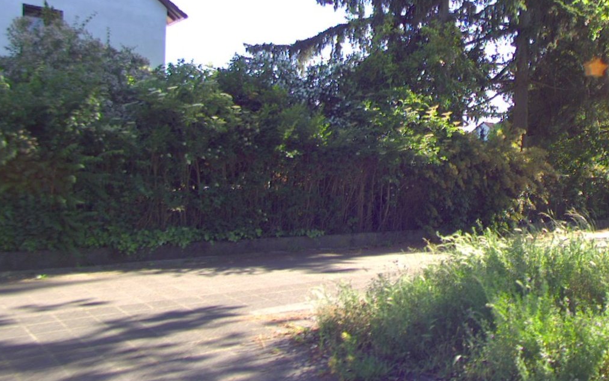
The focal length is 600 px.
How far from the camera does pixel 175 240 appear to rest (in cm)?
923

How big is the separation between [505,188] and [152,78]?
8.98 m

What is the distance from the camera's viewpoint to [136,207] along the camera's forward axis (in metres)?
9.08

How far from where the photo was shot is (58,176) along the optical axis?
840cm

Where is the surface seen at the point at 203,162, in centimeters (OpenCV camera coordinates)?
(-162, -43, 982)

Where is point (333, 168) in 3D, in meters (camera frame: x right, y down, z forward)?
(0.56, -0.38, 11.01)

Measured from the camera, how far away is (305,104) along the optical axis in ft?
37.1

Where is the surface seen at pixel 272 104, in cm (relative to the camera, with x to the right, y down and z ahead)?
(-53, -141, 1015)

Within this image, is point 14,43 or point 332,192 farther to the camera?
point 332,192

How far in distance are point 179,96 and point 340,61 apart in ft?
12.3

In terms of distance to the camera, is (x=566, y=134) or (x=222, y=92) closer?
(x=222, y=92)

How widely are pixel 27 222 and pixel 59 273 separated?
855mm

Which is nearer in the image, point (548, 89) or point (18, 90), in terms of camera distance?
point (18, 90)

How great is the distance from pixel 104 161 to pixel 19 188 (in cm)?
120

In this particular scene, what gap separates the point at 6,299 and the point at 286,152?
190 inches

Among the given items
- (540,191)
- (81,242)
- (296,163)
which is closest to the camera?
(81,242)

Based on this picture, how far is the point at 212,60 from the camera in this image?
30.4ft

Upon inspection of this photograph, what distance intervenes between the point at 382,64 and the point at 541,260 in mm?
7084

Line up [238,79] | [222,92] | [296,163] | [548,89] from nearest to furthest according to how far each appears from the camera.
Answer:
1. [222,92]
2. [296,163]
3. [238,79]
4. [548,89]

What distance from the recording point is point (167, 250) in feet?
30.3

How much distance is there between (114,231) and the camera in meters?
8.70

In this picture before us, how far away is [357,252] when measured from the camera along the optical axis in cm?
1023

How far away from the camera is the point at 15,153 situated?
7.58 m
